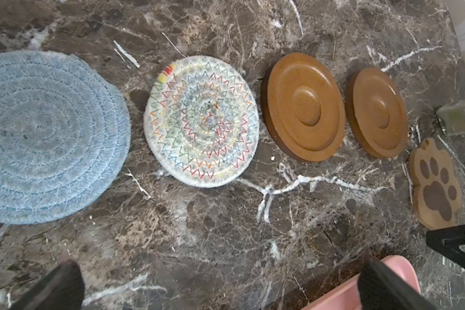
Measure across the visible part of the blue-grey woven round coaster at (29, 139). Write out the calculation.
Real span ≈ 10.1 cm
Edge pixels: (28, 51), (28, 223)
Apparent span = 223 - 51 = 172 px
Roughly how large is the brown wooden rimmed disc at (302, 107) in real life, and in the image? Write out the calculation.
Real span ≈ 10.6 cm
Edge pixels: (293, 53), (312, 161)
Apparent span = sqrt((312 - 293)^2 + (161 - 53)^2) = 110 px
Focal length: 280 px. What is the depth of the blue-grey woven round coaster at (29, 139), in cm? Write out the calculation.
Distance = focal length * real span / apparent span = 280 * 10.1 / 172 = 16.4 cm
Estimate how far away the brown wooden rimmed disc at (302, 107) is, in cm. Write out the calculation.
Distance = focal length * real span / apparent span = 280 * 10.6 / 110 = 27.0 cm
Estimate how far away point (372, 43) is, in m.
0.395
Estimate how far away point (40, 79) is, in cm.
18.5
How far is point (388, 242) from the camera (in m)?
0.325
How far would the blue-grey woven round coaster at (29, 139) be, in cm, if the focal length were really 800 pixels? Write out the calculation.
Distance = focal length * real span / apparent span = 800 * 10.1 / 172 = 47.0 cm
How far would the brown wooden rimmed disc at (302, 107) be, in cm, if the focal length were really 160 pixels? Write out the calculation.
Distance = focal length * real span / apparent span = 160 * 10.6 / 110 = 15.4 cm
